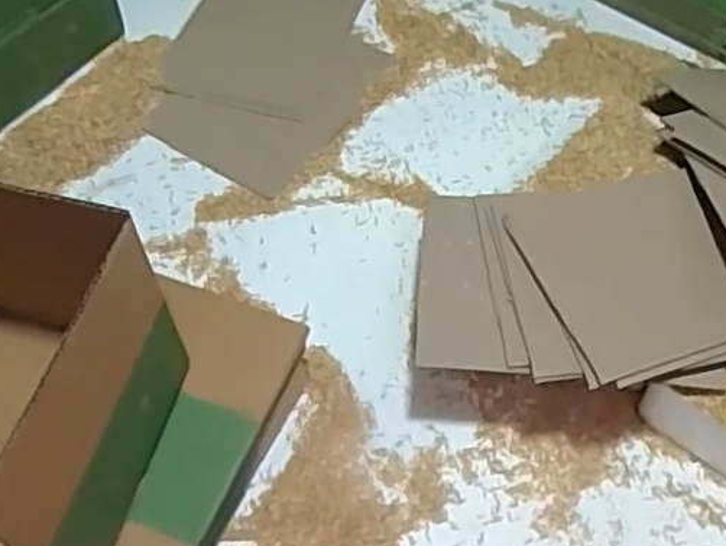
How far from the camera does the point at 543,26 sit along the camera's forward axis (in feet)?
3.24

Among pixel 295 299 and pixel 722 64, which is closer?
pixel 295 299

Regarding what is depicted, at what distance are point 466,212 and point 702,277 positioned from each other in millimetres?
206

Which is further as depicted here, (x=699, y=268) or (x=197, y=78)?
(x=197, y=78)

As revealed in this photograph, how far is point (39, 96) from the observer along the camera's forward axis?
91.8 centimetres

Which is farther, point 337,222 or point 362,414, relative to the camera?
point 337,222

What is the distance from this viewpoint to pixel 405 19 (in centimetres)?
99.6

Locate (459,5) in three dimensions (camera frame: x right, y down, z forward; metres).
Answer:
(0.118, -0.328, 1.012)

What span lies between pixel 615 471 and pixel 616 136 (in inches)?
12.38

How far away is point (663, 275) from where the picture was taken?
674mm

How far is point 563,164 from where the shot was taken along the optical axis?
778mm

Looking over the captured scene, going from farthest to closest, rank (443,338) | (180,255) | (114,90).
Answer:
(114,90), (180,255), (443,338)

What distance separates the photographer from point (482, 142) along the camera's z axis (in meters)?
0.89

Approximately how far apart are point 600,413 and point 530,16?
1.694 feet

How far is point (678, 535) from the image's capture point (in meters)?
0.66

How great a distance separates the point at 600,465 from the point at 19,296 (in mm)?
473

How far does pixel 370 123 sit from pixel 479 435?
362mm

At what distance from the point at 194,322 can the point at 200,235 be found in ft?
0.45

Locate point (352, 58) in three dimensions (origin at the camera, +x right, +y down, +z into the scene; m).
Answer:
(-0.011, -0.244, 0.955)

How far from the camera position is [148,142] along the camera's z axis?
87.7cm

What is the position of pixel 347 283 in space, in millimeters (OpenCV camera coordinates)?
(-12, 8, 800)

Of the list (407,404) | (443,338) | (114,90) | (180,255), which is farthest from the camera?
(114,90)

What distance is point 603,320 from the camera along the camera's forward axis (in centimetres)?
66.5
